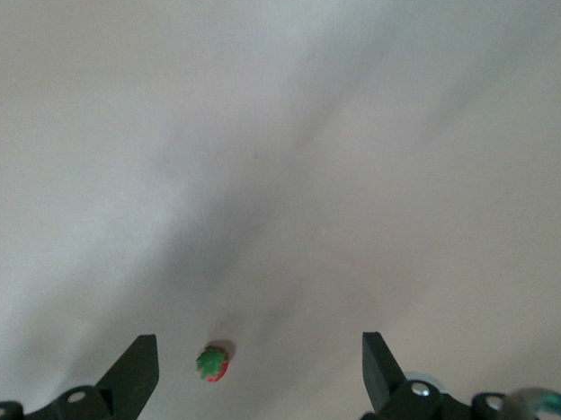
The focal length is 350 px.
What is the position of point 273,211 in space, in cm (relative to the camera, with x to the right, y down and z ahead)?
(-0.6, 0.1, 30.0)

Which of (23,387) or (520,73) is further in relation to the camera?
(23,387)

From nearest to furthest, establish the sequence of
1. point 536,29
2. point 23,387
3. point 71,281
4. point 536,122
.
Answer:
point 536,29, point 536,122, point 71,281, point 23,387

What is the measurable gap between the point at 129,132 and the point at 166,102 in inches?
1.56

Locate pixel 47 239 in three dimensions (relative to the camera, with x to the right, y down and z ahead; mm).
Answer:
(-207, 26, 308)

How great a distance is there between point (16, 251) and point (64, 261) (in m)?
0.04

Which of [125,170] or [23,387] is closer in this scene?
[125,170]

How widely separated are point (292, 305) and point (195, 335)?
0.10 metres

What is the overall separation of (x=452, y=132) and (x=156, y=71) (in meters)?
0.23

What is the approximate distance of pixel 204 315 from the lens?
336 mm

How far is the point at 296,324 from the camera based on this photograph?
34.3 centimetres

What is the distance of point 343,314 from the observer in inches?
13.31

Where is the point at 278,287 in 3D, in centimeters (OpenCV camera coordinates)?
(-0.2, 7.3, 32.7)

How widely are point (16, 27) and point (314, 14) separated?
0.21 meters

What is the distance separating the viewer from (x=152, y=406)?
38.4 cm

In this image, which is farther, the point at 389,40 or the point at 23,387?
the point at 23,387

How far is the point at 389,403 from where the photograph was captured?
99mm

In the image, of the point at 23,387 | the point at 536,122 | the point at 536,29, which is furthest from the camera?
the point at 23,387

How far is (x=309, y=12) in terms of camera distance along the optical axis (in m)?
0.24

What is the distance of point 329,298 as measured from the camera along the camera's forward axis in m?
0.33

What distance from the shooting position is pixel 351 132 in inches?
10.85

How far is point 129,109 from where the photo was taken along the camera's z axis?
0.884 feet

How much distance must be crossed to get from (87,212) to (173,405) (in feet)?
0.77
